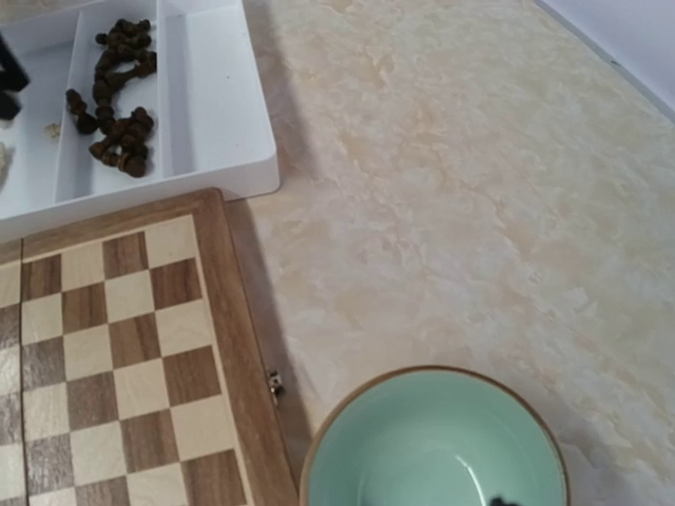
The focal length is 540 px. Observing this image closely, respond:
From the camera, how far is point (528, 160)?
403 mm

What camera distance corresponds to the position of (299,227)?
373 millimetres

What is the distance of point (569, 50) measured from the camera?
1.571ft

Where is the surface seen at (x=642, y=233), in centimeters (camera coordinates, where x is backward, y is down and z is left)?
(-36.4, -1.5, -22.9)

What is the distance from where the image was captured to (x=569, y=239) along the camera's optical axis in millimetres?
363

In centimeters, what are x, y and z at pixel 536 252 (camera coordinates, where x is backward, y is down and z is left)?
(-35.8, -0.1, -14.0)

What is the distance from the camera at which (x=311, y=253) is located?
0.361 metres

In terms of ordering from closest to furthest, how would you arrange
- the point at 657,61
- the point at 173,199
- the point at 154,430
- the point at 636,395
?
the point at 154,430
the point at 636,395
the point at 173,199
the point at 657,61

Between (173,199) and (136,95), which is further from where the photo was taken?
(136,95)

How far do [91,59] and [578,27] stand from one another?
1.625 ft

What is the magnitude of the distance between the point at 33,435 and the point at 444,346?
24.7 centimetres

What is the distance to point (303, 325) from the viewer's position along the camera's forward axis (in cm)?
33.3

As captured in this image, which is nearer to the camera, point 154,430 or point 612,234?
point 154,430

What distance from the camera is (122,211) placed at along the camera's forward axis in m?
0.353

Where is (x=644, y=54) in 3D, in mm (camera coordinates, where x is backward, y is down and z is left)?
(-460, -193, -303)

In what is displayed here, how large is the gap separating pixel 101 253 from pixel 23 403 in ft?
0.349

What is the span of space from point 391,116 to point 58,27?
13.96 inches

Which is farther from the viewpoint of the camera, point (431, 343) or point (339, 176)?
point (339, 176)

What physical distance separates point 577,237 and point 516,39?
9.12 inches

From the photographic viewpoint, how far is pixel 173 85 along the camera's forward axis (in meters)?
0.457

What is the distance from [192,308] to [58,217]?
0.411 ft

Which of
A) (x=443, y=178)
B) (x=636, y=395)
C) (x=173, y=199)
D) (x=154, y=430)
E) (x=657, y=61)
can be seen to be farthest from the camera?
(x=657, y=61)

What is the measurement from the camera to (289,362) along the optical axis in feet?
1.052
